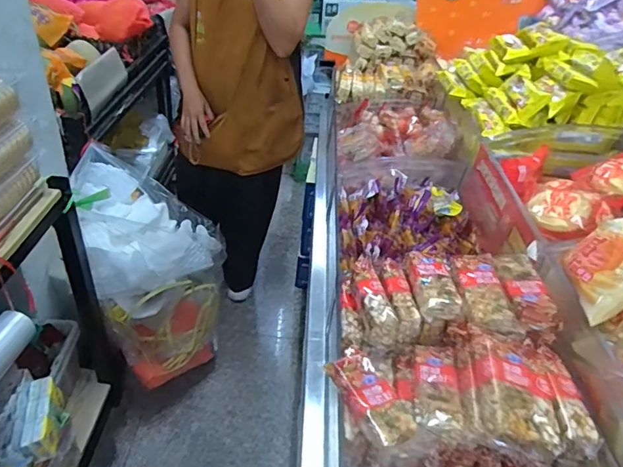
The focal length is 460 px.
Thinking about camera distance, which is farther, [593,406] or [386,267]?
[386,267]

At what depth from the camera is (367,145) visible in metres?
0.991

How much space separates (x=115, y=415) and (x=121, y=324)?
13.67 inches

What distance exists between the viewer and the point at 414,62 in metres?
1.208

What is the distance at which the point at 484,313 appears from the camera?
0.552 m

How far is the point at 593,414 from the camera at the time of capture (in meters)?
0.514

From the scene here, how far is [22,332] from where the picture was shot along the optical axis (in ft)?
2.586

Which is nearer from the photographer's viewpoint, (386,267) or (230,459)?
(386,267)

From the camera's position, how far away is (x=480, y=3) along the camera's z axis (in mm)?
1216

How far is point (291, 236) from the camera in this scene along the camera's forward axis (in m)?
2.145

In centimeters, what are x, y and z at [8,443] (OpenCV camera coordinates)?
(-59.9, 41.5, 85.9)

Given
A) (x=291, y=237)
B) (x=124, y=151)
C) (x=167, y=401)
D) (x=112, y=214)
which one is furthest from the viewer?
(x=291, y=237)

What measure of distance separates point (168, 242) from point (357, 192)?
59.7cm

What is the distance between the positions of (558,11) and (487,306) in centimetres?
95.9

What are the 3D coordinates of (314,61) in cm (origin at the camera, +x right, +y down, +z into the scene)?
(0.7, -77.4, 205.5)

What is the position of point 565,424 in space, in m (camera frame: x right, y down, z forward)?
(0.244, 0.186, 0.493)

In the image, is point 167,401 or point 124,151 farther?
point 124,151

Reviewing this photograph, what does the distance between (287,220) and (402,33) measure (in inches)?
48.12

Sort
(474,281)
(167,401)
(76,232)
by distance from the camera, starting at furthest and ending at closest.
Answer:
(167,401) → (76,232) → (474,281)

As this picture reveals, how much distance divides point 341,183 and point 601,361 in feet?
1.679

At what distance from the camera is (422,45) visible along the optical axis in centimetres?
117.8

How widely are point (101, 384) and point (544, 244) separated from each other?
3.976 ft

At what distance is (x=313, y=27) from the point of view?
2.025 meters
